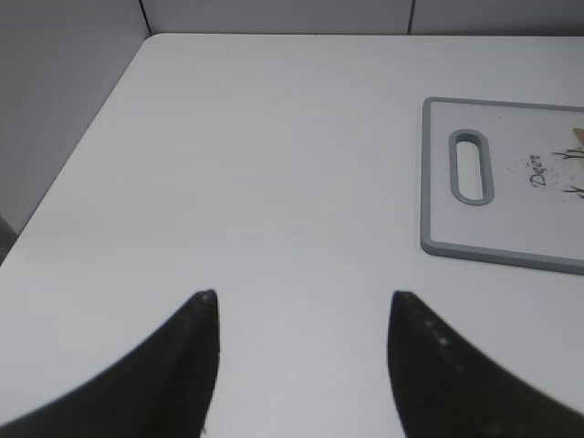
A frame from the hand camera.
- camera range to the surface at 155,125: 55 centimetres
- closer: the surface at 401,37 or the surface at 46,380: the surface at 46,380
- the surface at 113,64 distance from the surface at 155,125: 13 centimetres
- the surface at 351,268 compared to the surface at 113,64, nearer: the surface at 351,268
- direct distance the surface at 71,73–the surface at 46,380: 34 centimetres
